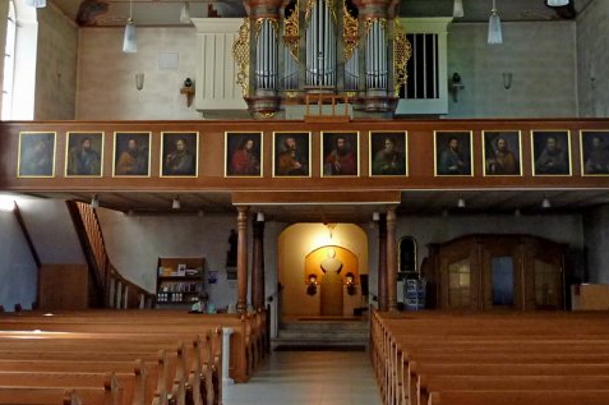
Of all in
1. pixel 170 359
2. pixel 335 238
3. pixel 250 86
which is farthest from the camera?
pixel 335 238

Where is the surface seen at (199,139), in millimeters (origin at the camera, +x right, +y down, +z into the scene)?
(-1855, -1116, 15766)

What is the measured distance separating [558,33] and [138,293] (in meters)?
11.6

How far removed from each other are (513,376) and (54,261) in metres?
14.5

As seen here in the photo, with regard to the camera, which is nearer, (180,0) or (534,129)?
(534,129)

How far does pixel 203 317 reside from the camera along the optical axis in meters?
15.6

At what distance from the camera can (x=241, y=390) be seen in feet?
44.2

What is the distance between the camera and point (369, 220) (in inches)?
854

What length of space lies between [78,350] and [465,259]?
45.1 feet

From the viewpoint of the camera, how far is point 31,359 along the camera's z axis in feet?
27.4

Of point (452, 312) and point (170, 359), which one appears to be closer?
point (170, 359)

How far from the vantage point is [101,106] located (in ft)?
70.9

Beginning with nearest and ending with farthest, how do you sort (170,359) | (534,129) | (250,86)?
(170,359) → (534,129) → (250,86)

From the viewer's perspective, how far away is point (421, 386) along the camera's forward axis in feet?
21.1

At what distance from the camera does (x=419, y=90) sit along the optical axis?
19839 mm

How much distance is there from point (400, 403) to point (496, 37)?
7.22 m

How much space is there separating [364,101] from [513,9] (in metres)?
5.00

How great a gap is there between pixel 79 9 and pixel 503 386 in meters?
17.6

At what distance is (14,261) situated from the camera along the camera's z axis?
17856mm

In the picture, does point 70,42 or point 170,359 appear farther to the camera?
point 70,42

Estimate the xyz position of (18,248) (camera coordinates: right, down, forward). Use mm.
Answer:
(-5753, 908, 18070)

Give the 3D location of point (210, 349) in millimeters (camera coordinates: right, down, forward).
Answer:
(-1169, 1801, 11230)

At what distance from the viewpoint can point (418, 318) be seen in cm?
1429
